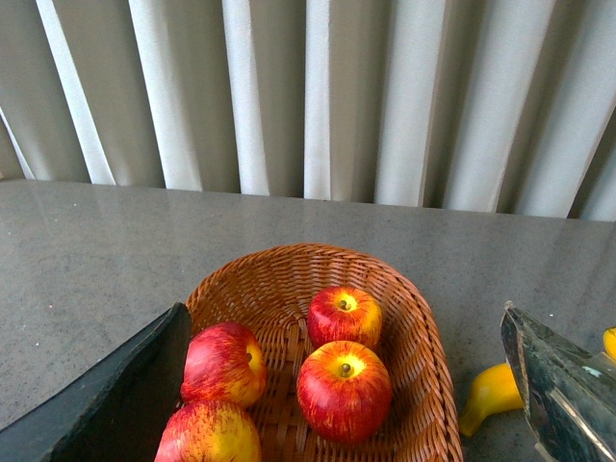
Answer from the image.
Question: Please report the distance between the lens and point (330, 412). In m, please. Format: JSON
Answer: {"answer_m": 0.262}

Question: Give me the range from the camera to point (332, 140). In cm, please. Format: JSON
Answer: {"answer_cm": 61.5}

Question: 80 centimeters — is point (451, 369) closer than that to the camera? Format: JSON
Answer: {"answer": true}

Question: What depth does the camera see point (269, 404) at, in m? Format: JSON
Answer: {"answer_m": 0.330}

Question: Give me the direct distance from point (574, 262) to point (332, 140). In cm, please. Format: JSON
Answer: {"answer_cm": 39.9}

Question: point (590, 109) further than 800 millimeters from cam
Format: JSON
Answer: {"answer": false}

